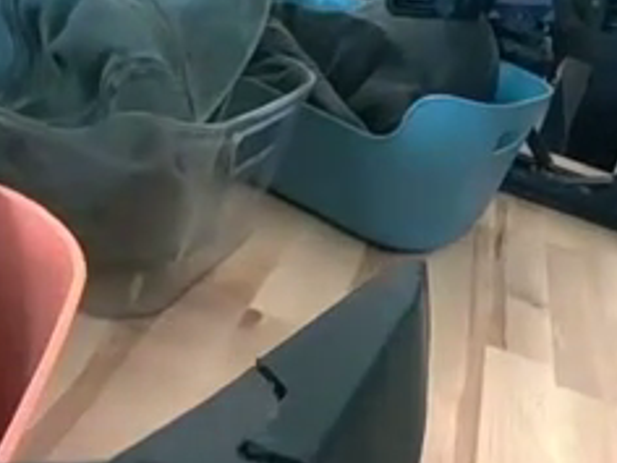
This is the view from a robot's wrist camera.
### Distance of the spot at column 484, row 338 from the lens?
406 millimeters

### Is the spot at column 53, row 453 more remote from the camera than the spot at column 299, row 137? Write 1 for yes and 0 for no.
0

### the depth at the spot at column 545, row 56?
537 millimeters

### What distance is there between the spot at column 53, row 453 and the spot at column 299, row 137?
219 millimeters

